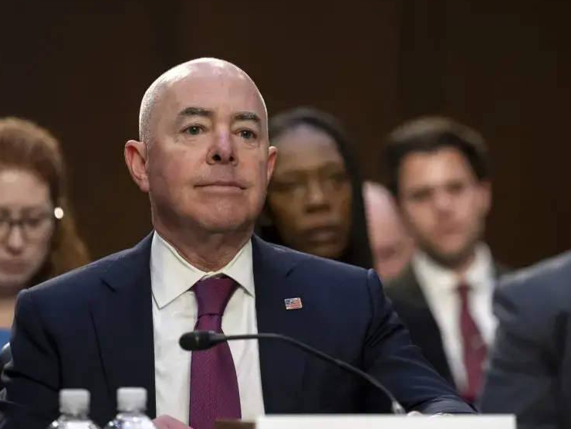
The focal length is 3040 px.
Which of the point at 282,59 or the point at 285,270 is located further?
the point at 282,59

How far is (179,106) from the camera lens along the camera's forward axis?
564cm

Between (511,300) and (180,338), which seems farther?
(511,300)

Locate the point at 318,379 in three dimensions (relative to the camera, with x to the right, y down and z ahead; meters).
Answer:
(0.06, 0.31, 5.67)

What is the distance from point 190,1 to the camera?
1388cm

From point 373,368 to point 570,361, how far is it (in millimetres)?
2313

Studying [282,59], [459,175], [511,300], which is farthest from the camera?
[282,59]

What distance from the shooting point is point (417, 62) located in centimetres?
1402

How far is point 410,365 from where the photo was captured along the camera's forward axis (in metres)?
5.78

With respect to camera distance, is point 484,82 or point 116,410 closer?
point 116,410

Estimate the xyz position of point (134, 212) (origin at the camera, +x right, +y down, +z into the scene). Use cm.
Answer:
(-68, -1, 1381)

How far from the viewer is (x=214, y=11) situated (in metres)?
13.9

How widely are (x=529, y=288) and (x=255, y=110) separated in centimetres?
275

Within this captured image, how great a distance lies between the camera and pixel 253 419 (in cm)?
424

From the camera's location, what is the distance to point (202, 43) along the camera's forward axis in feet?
45.5

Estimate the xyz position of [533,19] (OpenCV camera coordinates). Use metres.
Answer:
(1.16, -0.91, 14.15)

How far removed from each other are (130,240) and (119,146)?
431mm

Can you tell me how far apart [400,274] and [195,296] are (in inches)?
213

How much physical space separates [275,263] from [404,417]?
6.31 feet

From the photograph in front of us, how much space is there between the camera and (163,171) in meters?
5.67

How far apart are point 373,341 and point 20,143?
279 centimetres

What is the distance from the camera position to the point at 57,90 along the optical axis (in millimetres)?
13698

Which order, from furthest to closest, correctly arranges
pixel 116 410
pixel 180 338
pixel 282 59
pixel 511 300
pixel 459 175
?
1. pixel 282 59
2. pixel 459 175
3. pixel 511 300
4. pixel 116 410
5. pixel 180 338
